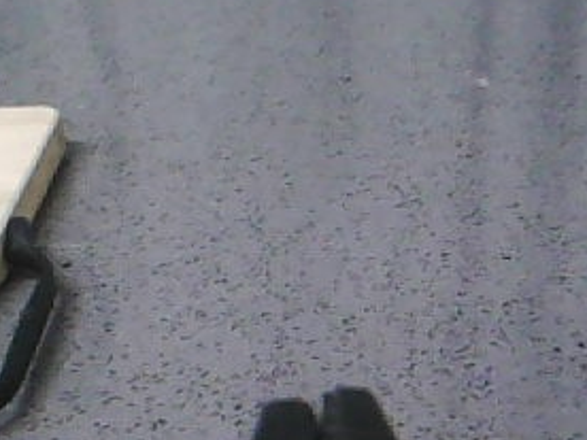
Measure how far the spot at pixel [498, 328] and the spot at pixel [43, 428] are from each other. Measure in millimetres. roughly 133 millimetres
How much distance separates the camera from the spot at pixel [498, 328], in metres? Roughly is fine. roughly 0.31 metres
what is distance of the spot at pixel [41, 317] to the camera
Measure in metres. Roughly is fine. roughly 0.32 metres
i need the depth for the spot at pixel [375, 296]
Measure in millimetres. roughly 328 millimetres
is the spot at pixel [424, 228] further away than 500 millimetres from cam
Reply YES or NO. NO
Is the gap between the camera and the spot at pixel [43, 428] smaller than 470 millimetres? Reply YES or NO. YES
